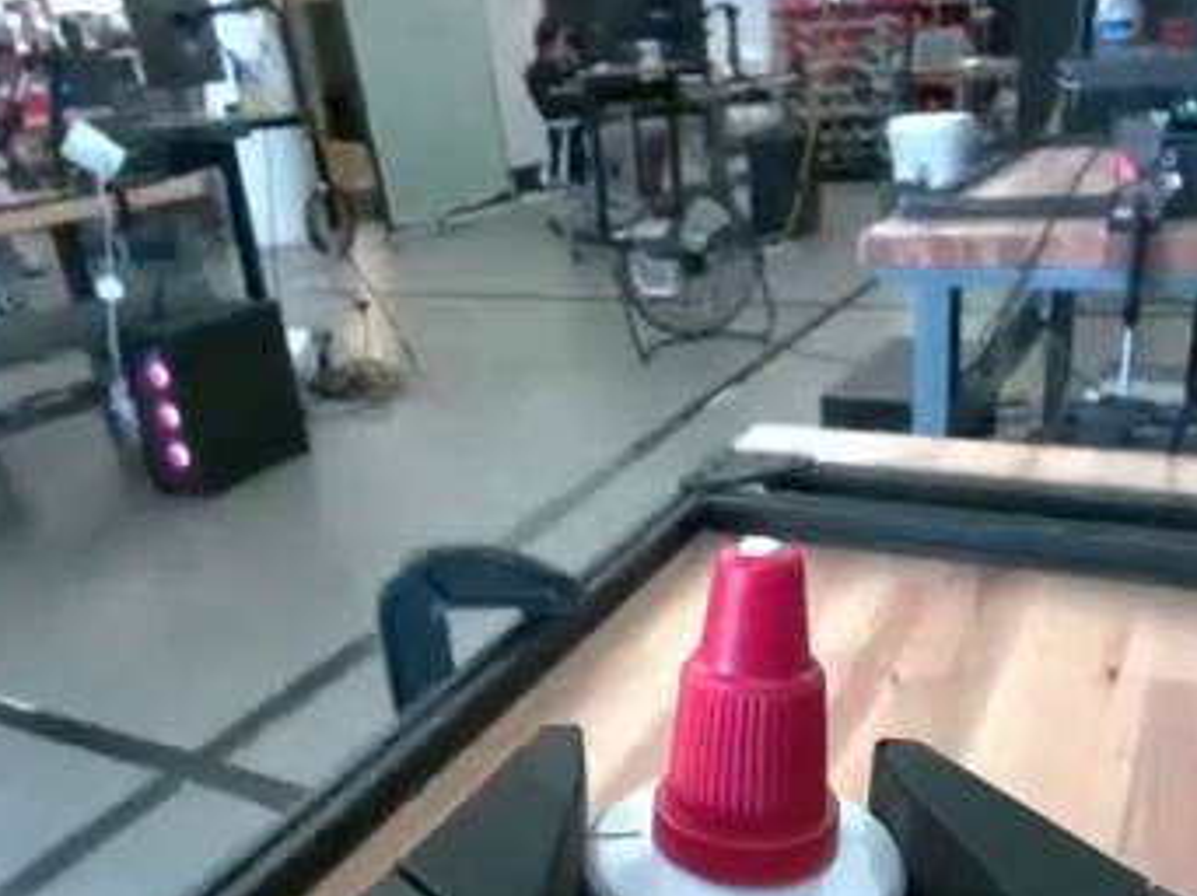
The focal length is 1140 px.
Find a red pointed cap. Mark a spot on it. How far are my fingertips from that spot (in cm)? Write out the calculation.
Where the fingertips would meet: pixel (763, 798), depth ≈ 11.0 cm
Red pointed cap: pixel (747, 806), depth ≈ 8.6 cm
Ahead = object depth - fingertip depth = 8.6 - 11.0 = -2.4 cm
Right of the fingertips ≈ -0.3 cm
Down from the fingertips ≈ -0.3 cm
Distance = sqrt(ahead^2 + right^2 + down^2) = sqrt((-2.4)^2 + (-0.3)^2 + (-0.3)^2) = 2.4 cm
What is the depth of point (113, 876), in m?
1.743
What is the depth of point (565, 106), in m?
5.541
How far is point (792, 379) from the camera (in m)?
3.843
